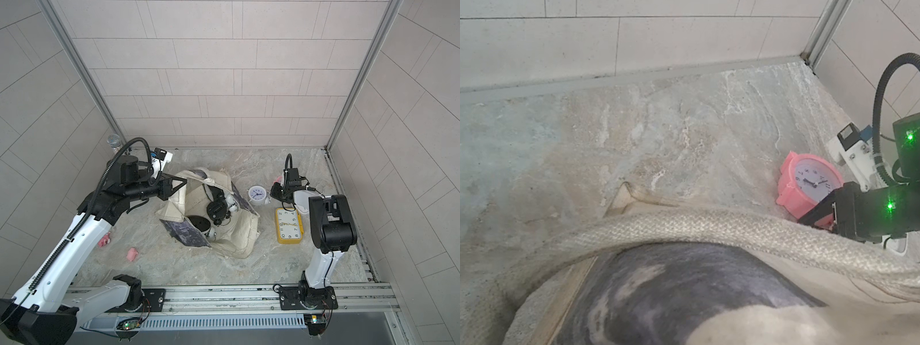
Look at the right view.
Q1. Judging by depth only, is the pink clock seen at <810, 184> nearer to the viewer than pixel <867, 191>? Write 1 for yes and 0 for no.
A1. 0

Q2. Please compute the straight-line distance between pixel <779, 123> and the pink clock seen at <810, 184>.
A2. 5.9 in

Q3. From the camera, how far is pixel <779, 123>?
A3. 26.7 in

Q4. is pixel <563, 207> behind pixel <905, 85> depth-wise
Write 1 for yes and 0 for no.
A4. 0

Q5. Which is further into the scene, pixel <825, 36> or pixel <633, 32>?
A5. Pixel <825, 36>

Q6. how far away is pixel <825, 36> from pixel <905, 85>
A6. 8.0 in

Q7. So how far away from us is pixel <719, 66> in this picture?
A7. 28.3 in

Q8. What's the as-the-crow-flies distance from pixel <563, 207> to pixel <719, 66>?
A8. 14.8 in

